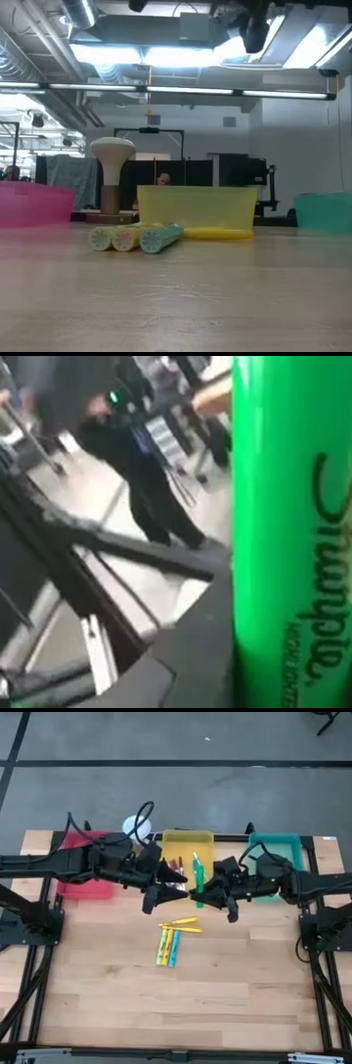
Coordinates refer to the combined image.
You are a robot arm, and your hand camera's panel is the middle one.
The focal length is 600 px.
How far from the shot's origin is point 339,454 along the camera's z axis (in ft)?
0.211

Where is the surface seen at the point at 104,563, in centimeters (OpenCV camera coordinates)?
(-8.2, 3.6, 70.2)

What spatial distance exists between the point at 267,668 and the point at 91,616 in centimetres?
63.0

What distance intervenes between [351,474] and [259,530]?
0.012 metres

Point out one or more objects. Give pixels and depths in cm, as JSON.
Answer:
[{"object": "green marker", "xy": [312, 502], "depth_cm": 6.6}]

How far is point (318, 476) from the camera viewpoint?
65 mm

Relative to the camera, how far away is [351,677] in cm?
8.1

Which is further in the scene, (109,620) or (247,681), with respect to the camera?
(109,620)

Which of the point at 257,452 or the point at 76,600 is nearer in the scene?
the point at 257,452

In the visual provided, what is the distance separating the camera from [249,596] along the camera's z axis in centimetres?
7.4

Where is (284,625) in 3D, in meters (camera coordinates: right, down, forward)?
(0.014, 0.012, 0.073)

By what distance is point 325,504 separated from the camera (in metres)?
0.066

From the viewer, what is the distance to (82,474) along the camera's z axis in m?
4.507

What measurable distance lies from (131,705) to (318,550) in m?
0.027

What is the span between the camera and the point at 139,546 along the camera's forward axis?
64.5cm

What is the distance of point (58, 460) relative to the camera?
16.850ft

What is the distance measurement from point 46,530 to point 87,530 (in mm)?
42
